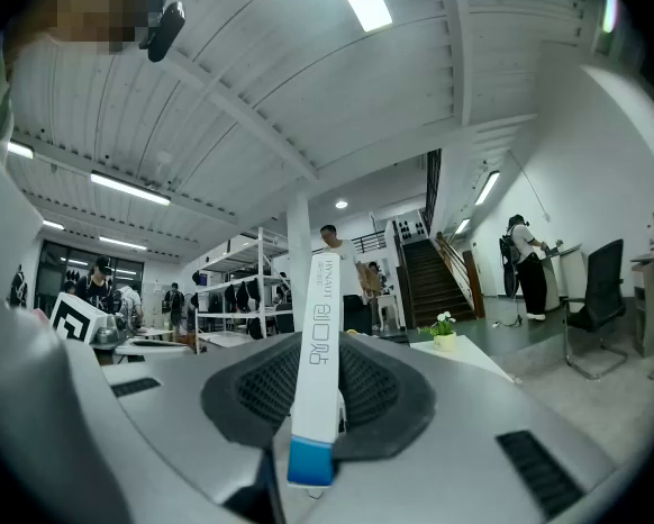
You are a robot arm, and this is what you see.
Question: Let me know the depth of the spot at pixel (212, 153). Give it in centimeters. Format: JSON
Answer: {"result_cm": 163.9}

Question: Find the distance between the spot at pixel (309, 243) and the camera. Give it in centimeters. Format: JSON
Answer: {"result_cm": 234.7}

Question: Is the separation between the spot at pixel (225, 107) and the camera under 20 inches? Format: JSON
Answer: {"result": false}

